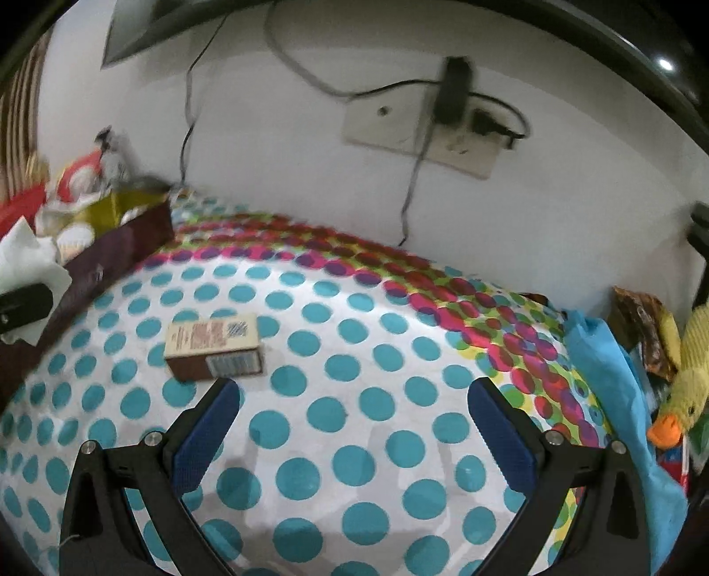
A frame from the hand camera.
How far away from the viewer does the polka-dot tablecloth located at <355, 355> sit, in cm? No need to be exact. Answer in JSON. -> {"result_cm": 19}
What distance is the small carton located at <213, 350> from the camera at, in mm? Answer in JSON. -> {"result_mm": 140}
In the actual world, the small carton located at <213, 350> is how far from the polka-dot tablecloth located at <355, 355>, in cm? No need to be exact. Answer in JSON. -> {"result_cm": 10}
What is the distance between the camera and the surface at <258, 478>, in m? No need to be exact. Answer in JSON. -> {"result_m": 0.11}
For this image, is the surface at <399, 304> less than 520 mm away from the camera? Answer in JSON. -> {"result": true}
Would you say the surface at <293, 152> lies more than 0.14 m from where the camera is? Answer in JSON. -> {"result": true}
